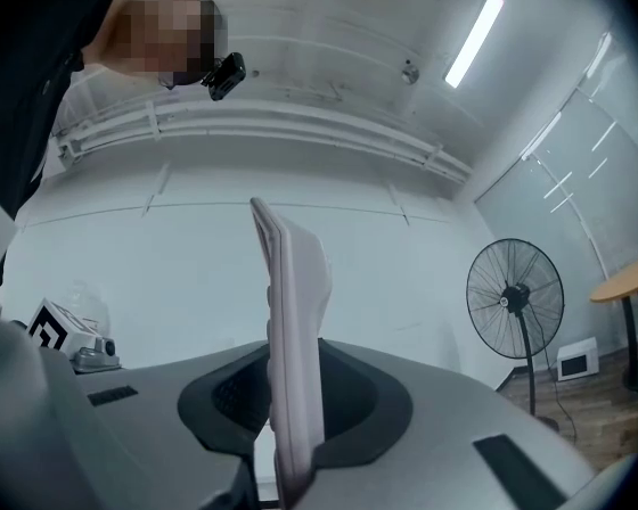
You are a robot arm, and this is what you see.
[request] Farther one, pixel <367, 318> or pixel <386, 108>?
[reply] Between pixel <367, 318> and pixel <386, 108>, the one lying at greater depth is pixel <386, 108>.
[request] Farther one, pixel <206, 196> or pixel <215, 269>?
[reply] Between pixel <206, 196> and pixel <215, 269>, the one lying at greater depth is pixel <206, 196>.
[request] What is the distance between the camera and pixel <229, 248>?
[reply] The range from the camera to pixel <229, 248> is 107.8 centimeters.
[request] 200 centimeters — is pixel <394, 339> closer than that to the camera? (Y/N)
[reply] Y.
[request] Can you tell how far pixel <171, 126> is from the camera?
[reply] The estimated depth of pixel <171, 126> from the camera is 96.0 centimeters.
